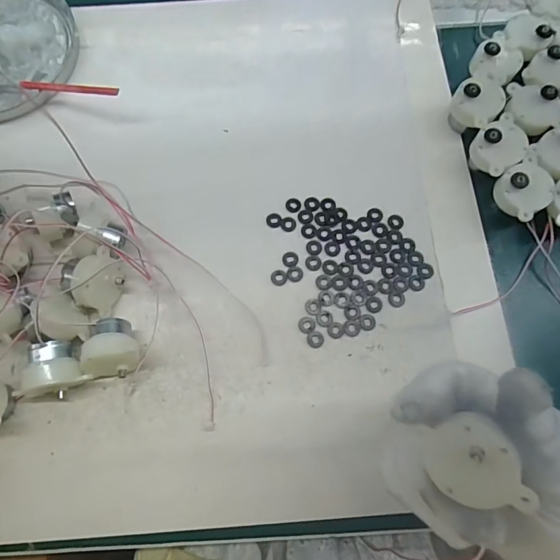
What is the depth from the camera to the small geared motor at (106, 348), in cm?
24.3
